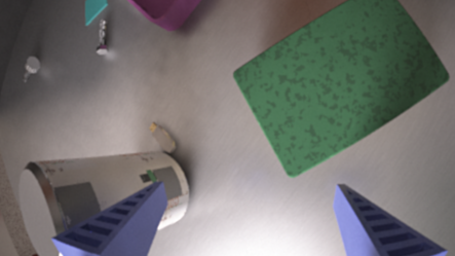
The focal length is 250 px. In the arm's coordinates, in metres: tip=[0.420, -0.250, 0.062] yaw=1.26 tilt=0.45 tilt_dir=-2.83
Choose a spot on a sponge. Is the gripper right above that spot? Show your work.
Sponge: at (339, 78)
Where the gripper would land: (272, 178)
Error right in the image ≈ 0.047 m
Error up in the image ≈ 0.063 m
Image right, in the arm's axes = (cos(yaw), sin(yaw)) = (cos(1.26), sin(1.26)) = (0.306, 0.952)
Image up, in the arm's axes = (-sin(yaw), cos(yaw)) = (-0.952, 0.306)
Move = error right · image right + error up · image up = 0.047 · (0.306, 0.952) + 0.063 · (-0.952, 0.306) = (-0.046, 0.064) m
New position = tip + move = (0.420, -0.250) + (-0.046, 0.064) = (0.374, -0.186) m
Length of the move = √((-0.046)² + 0.064²) = 0.079 m
Lined up (within 0.02 m)? 0.079 ≥ 0.02, so no
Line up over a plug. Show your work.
Plug: at (162, 138)
Where the gripper would land: (272, 178)
Error right in the image ≈ -0.094 m
Error up in the image ≈ 0.028 m
Image right, in the arm's axes = (cos(yaw), sin(yaw)) = (cos(1.26), sin(1.26)) = (0.306, 0.952)
Image up, in the arm's axes = (-sin(yaw), cos(yaw)) = (-0.952, 0.306)
Move = error right · image right + error up · image up = -0.094 · (0.306, 0.952) + 0.028 · (-0.952, 0.306) = (-0.055, -0.081) m
New position = tip + move = (0.420, -0.250) + (-0.055, -0.081) = (0.365, -0.331) m
Length of the move = √((-0.055)² + (-0.081)²) = 0.098 m
Lined up to begin with (within 0.02 m)? 0.098 ≥ 0.02, so no
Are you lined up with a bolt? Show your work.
Bolt: at (103, 38)
Where the gripper would land: (272, 178)
Error right in the image ≈ -0.193 m
Error up in the image ≈ 0.133 m
Image right, in the arm's axes = (cos(yaw), sin(yaw)) = (cos(1.26), sin(1.26)) = (0.306, 0.952)
Image up, in the arm's axes = (-sin(yaw), cos(yaw)) = (-0.952, 0.306)
Move = error right · image right + error up · image up = -0.193 · (0.306, 0.952) + 0.133 · (-0.952, 0.306) = (-0.186, -0.143) m
New position = tip + move = (0.420, -0.250) + (-0.186, -0.143) = (0.234, -0.393) m
Length of the move = √((-0.186)² + (-0.143)²) = 0.235 m
Lined up (within 0.02 m)? 0.235 ≥ 0.02, so no
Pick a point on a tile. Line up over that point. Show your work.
Tile: at (96, 3)
Where the gripper would land: (272, 178)
Error right in the image ≈ -0.235 m
Error up in the image ≈ 0.193 m
Image right, in the arm's axes = (cos(yaw), sin(yaw)) = (cos(1.26), sin(1.26)) = (0.306, 0.952)
Image up, in the arm's axes = (-sin(yaw), cos(yaw)) = (-0.952, 0.306)
Move = error right · image right + error up · image up = -0.235 · (0.306, 0.952) + 0.193 · (-0.952, 0.306) = (-0.256, -0.165) m
New position = tip + move = (0.420, -0.250) + (-0.256, -0.165) = (0.164, -0.415) m
Length of the move = √((-0.256)² + (-0.165)²) = 0.305 m
Lined up to begin with (within 0.02 m)? 0.305 ≥ 0.02, so no
